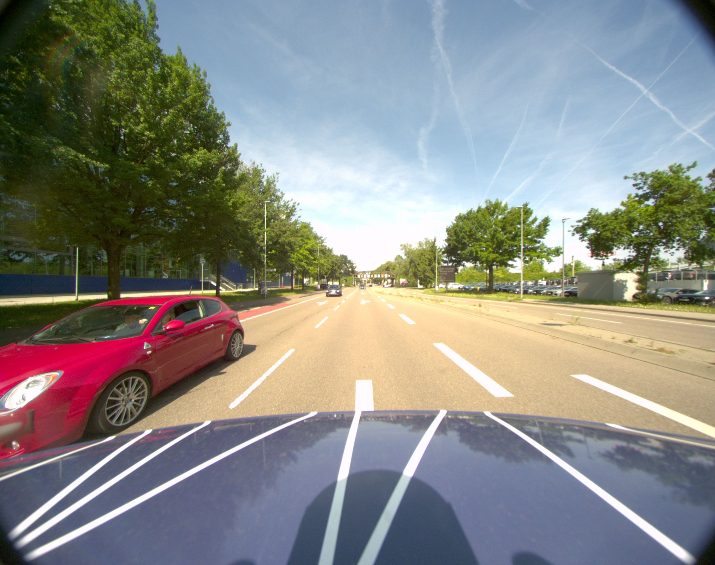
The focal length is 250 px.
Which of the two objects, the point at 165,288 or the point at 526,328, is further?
the point at 165,288

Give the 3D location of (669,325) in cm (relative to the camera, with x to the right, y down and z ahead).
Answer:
(1243, 163, 1005)

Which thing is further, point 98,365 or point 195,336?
point 195,336

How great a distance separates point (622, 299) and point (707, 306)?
6.48 meters

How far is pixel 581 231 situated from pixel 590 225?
0.56 metres

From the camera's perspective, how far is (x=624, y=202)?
52.5ft

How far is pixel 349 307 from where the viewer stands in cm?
1798

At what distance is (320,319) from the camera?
12.3 meters

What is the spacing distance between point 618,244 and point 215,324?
2171 centimetres

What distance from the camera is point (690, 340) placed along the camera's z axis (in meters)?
7.11

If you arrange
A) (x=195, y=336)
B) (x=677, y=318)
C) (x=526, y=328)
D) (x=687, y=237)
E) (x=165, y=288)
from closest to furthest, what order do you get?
(x=195, y=336), (x=526, y=328), (x=677, y=318), (x=687, y=237), (x=165, y=288)

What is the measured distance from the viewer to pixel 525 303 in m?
21.8

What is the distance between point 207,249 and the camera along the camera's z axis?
19.6m

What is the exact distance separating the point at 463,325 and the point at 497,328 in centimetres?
113

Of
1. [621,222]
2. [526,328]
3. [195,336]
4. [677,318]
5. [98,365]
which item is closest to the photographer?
[98,365]

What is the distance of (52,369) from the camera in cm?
259

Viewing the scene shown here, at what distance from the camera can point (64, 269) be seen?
115ft

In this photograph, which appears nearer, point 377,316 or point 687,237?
point 377,316

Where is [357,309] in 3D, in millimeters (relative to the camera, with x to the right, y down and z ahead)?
(-95, 1570, 16270)

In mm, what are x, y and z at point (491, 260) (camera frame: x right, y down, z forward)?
(16663, -3149, 31419)

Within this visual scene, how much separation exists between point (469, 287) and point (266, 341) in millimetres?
51715

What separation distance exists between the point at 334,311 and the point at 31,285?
26.7 meters

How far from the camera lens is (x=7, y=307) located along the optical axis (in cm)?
1428
